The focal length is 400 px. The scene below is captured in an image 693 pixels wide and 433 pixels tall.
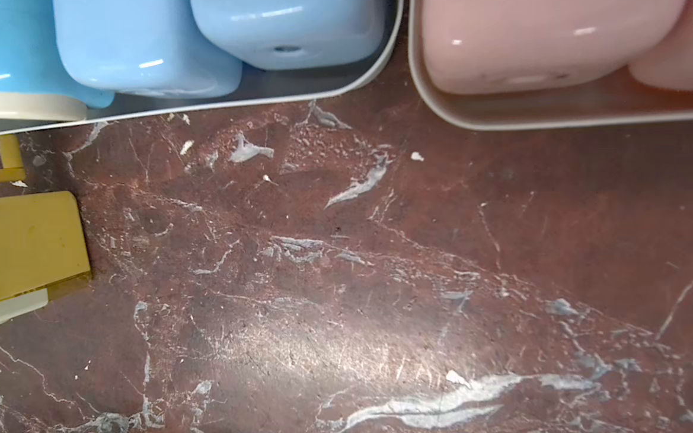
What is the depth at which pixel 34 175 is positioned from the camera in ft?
0.814

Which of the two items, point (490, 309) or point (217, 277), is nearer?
point (490, 309)

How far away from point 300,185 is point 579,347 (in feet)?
0.464

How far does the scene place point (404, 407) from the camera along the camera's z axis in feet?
0.680

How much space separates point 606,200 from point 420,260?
74 mm

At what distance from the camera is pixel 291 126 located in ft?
0.663

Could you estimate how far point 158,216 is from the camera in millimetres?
228

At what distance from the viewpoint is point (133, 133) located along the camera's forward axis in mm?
224

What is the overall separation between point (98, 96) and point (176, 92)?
5.2 cm

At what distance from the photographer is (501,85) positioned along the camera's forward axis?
0.432 feet

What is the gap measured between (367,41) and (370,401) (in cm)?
16.3

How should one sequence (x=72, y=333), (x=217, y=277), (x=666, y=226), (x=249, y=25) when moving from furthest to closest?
(x=72, y=333)
(x=217, y=277)
(x=666, y=226)
(x=249, y=25)

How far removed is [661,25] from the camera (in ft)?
0.331

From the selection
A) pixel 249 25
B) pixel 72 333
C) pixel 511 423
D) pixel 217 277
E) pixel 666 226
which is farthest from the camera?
pixel 72 333

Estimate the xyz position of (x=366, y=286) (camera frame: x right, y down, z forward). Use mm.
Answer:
(9, 33, 204)

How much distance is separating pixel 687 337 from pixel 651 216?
47 mm

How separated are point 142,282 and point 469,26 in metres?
0.221

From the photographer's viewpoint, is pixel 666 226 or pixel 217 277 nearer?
pixel 666 226

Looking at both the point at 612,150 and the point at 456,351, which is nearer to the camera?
the point at 612,150

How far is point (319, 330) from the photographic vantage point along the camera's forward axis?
213mm

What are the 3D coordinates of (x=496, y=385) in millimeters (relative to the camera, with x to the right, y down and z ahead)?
(69, 75, 195)

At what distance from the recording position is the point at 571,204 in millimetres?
180

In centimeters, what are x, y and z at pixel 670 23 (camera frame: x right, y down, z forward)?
(6.8, -3.8, 10.1)
